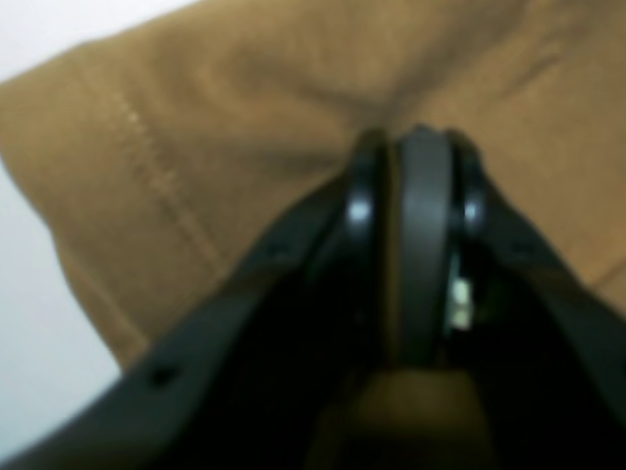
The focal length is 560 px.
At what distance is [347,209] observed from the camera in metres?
0.097

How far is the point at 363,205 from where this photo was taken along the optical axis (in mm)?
96

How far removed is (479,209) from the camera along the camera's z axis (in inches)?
3.71

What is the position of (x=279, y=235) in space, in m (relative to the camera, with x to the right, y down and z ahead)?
(-0.005, 0.000, 0.096)

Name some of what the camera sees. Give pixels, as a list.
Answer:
- T-shirt (562, 112)

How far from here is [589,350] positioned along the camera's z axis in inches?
2.53

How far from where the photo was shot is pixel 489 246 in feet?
0.293

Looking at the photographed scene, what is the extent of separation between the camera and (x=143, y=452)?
5.9 centimetres

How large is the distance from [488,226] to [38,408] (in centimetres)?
12.3

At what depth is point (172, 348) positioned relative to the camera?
0.073 metres

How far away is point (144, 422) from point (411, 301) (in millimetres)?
50

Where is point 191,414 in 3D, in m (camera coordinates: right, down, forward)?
(-0.012, 0.019, 0.063)

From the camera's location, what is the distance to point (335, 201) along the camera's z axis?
0.102 metres
